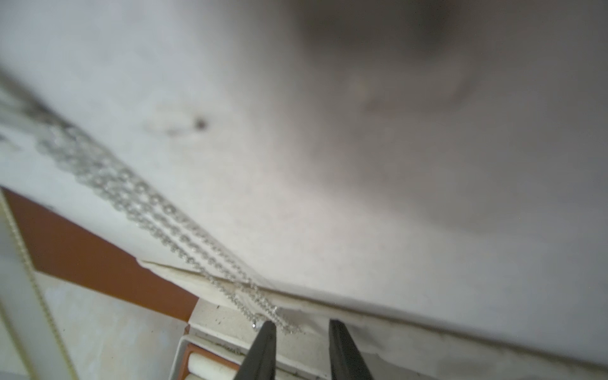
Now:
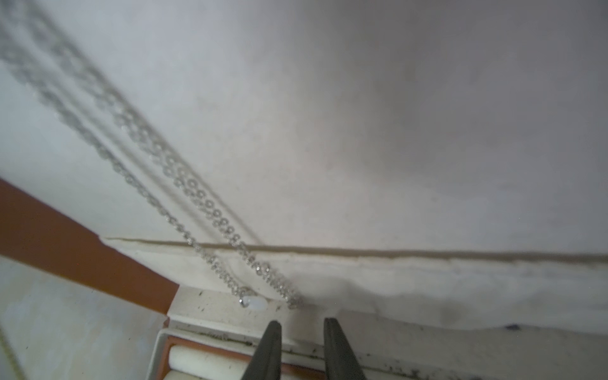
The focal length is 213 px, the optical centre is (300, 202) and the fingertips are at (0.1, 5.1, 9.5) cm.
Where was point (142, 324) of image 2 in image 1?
[163, 319]
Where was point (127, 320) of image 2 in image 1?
[150, 314]
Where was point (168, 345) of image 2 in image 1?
[188, 351]
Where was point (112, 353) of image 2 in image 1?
[138, 342]
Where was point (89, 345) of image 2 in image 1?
[117, 333]
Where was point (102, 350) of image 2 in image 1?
[128, 338]
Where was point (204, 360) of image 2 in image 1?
[219, 371]
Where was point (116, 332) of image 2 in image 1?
[140, 324]
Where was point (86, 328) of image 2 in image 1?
[114, 318]
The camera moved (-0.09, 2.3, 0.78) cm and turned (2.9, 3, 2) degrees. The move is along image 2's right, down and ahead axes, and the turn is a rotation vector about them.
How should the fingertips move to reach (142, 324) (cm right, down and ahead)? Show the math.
Match in image 1: (163, 319)
Lens distortion: small
Corrected for the turn = (163, 319) rotated by (-2.9, -3, -2) degrees = (147, 343)
Parallax in y = 343 - 324 = 19 px
Pixels from centre = 343 - 202 = 141 px
Depth = (focal length * move down - pixels from centre * move ahead) / parallax = (213 * 2.3 - 141 * 0.78) / 19 = (489.9 - 109.98) / 19 = 379.92 / 19 = 20.0 cm
Right of the camera ≈ -15.0 cm
Down from the camera ≈ 10.6 cm
Offset = (right, down, depth) - fingertips = (-15.0, 10.6, 20.0) - (0.1, 5.1, 9.5) = (-15.1, 5.5, 10.5) cm
Between the fingers? no
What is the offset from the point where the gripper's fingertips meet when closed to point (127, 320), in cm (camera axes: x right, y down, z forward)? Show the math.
Match in image 1: (150, 314)
Lens distortion: small
Corrected for the turn = (150, 314) rotated by (-2.9, -3, -2) degrees = (132, 339)
Parallax in y = 339 - 320 = 19 px
Pixels from centre = 339 - 202 = 137 px
Depth = (focal length * move down - pixels from centre * move ahead) / parallax = (213 * 2.3 - 137 * 0.78) / 19 = (489.9 - 106.86) / 19 = 383.04 / 19 = 20.2 cm
Right of the camera ≈ -16.5 cm
Down from the camera ≈ 10.4 cm
Offset = (right, down, depth) - fingertips = (-16.5, 10.4, 20.2) - (0.1, 5.1, 9.5) = (-16.6, 5.3, 10.7) cm
Between the fingers? no
